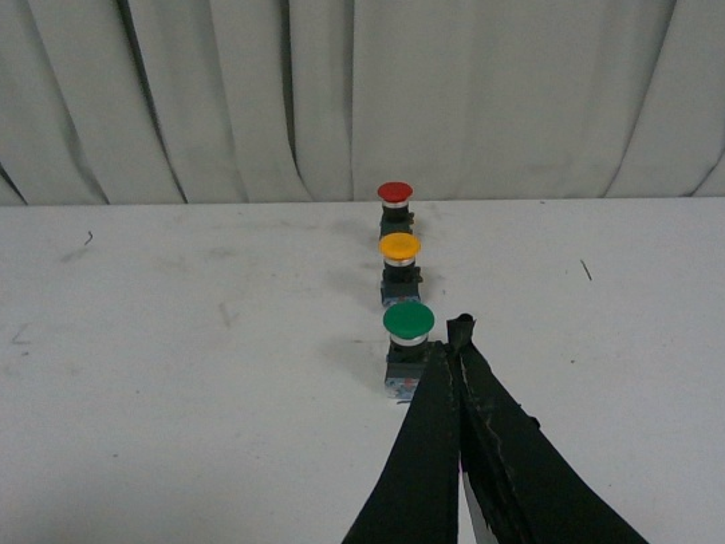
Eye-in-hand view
If this were one lens of a stereo pair, which would show the larger disparity between left and right images: the red button near (393,192) or the green button near (408,319)? -> The green button
Would it be correct to say the red button near (393,192) sits farther from the lens than the green button near (408,319)? -> Yes
To crop the green button near (408,319) out of the photo while keeping the red button near (393,192), which edge should you trim from: bottom or top? -> Bottom
Turn the image upside down: which of the red button near (393,192) or the green button near (408,319) would now appear lower? -> The red button
